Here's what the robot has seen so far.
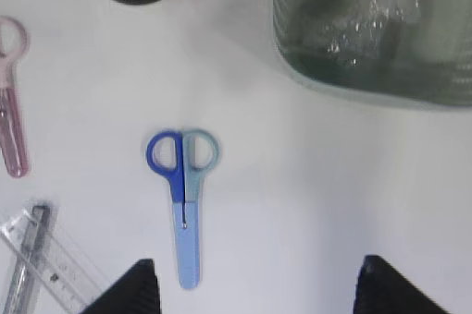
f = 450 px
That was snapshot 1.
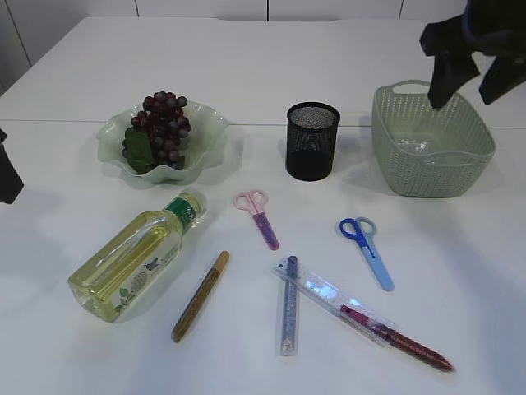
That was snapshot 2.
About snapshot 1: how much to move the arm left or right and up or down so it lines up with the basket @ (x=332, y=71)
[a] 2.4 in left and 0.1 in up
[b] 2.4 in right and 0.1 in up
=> [b] 2.4 in right and 0.1 in up
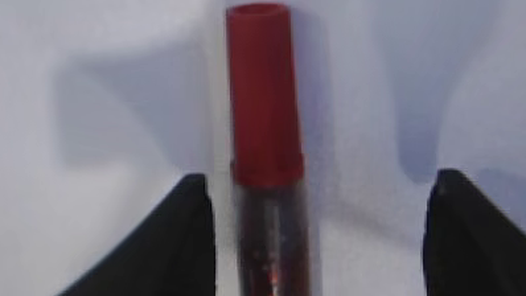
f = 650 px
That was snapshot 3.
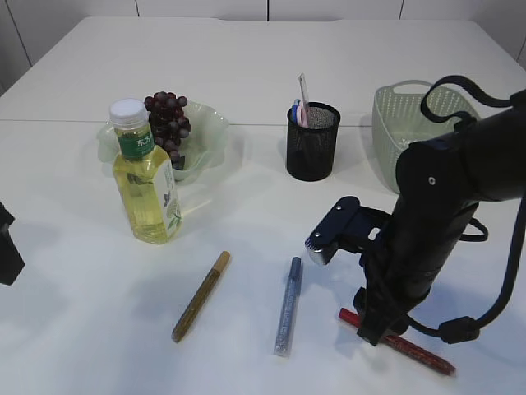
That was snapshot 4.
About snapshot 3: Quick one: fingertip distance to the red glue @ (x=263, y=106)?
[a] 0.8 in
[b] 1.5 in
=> [a] 0.8 in
